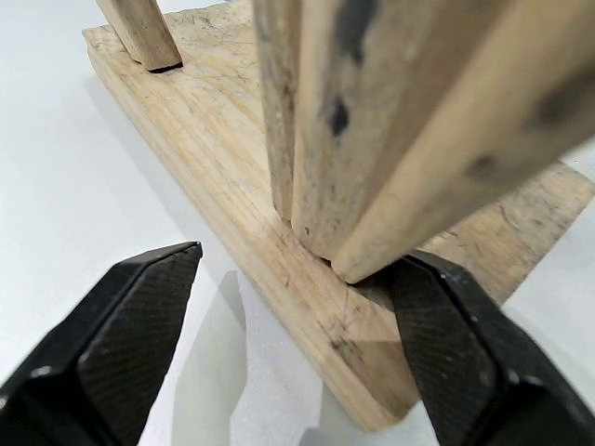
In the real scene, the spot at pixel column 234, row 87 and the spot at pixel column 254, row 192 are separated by 8.3 cm, point to point.
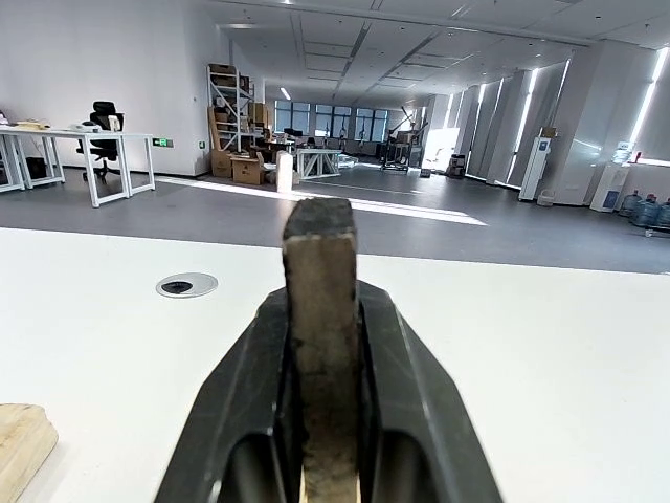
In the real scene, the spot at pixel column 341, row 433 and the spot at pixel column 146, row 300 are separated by 25.6 cm, point to point.
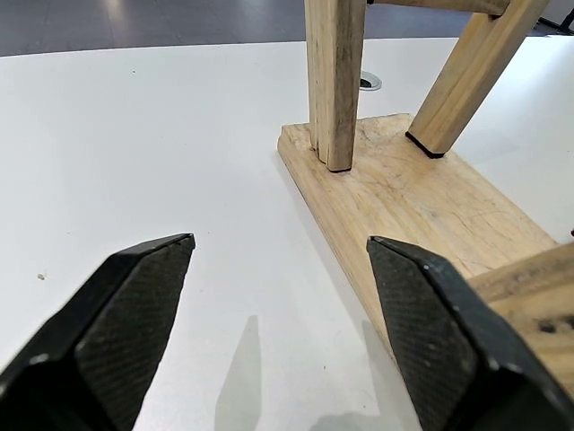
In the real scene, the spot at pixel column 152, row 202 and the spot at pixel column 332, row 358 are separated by 16.9 cm, point to point.
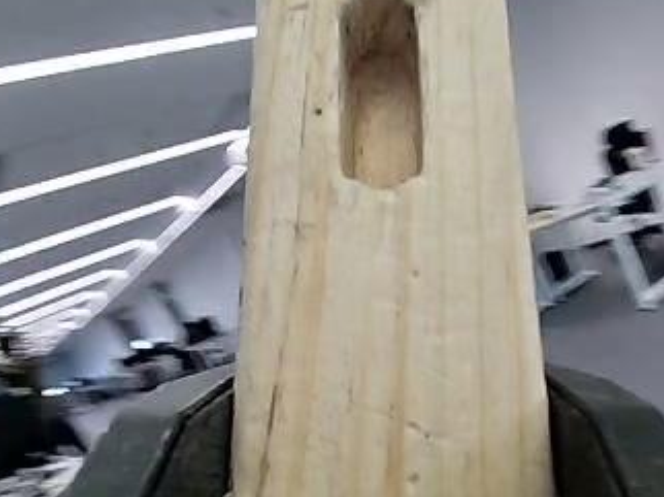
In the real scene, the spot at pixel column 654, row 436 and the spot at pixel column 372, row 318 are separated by 3.5 cm, point to point.
